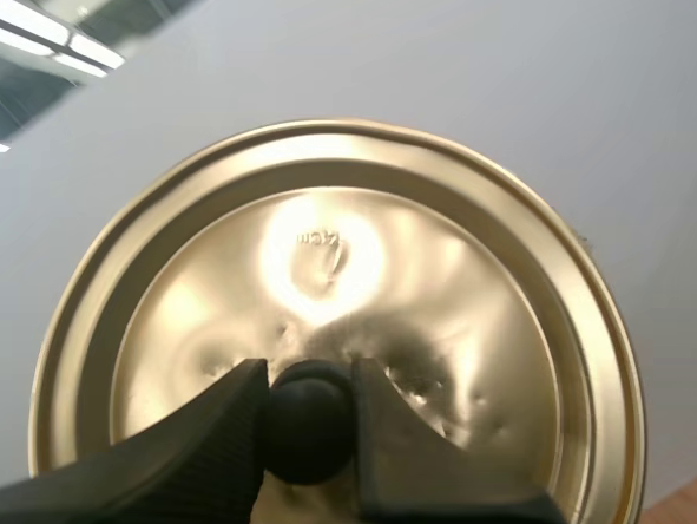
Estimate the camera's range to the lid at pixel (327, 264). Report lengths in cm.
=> roughly 14.5 centimeters
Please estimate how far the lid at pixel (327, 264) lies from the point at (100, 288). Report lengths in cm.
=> roughly 7.0 centimeters
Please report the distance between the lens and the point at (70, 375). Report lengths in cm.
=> roughly 14.0 centimeters
